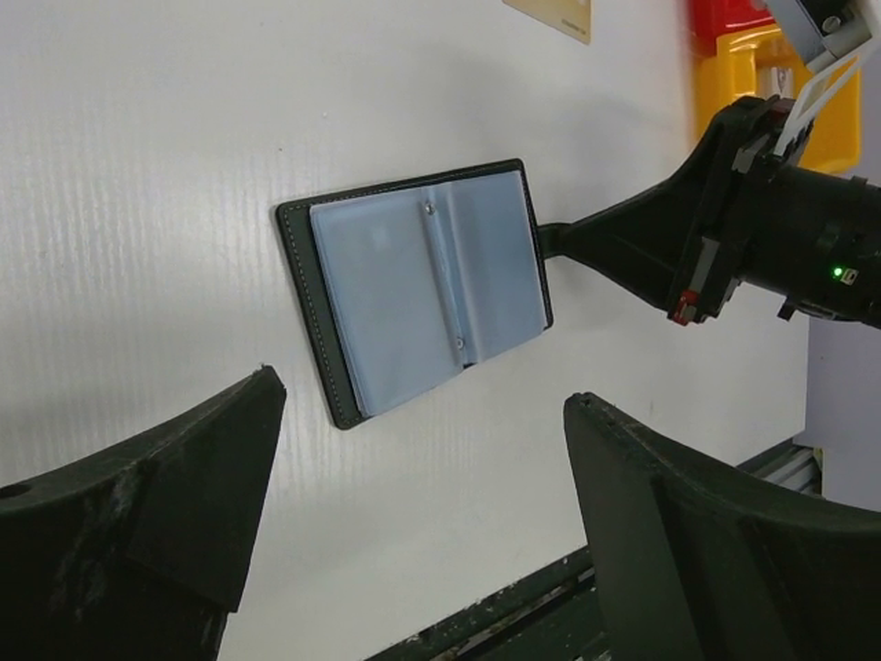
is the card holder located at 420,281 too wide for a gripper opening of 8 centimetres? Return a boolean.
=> True
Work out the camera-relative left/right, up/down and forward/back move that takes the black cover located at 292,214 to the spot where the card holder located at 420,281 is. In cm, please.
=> right 5.2 / down 2.4 / forward 3.9
